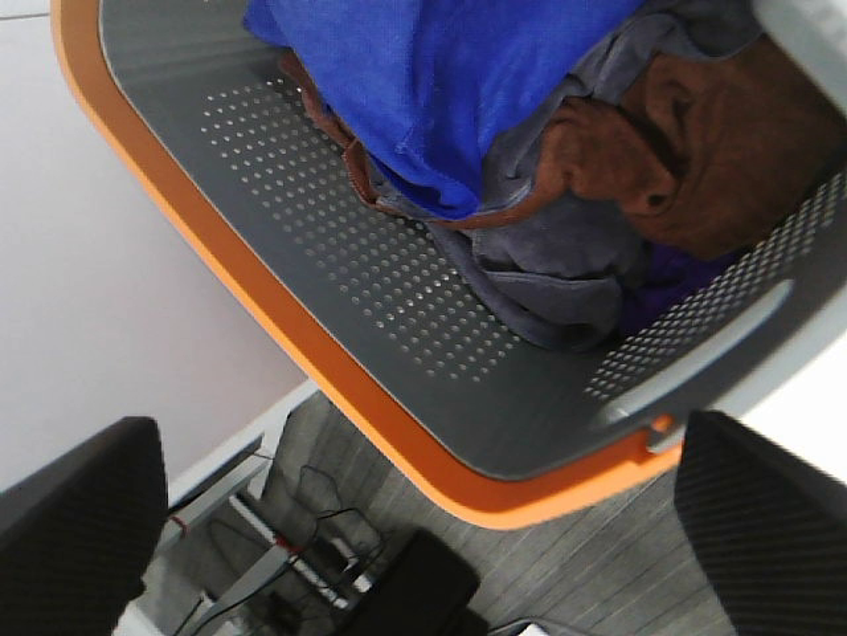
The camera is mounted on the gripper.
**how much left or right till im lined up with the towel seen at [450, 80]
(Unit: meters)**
right 0.020 m

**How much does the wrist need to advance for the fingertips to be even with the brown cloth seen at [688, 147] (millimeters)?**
approx. 224 mm

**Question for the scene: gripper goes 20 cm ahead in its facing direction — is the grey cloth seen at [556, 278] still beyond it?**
yes

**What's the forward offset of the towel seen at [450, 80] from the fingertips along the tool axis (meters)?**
approx. 0.273 m

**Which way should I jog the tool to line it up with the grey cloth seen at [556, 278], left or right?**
right

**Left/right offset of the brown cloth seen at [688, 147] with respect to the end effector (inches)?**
right 5.3 in

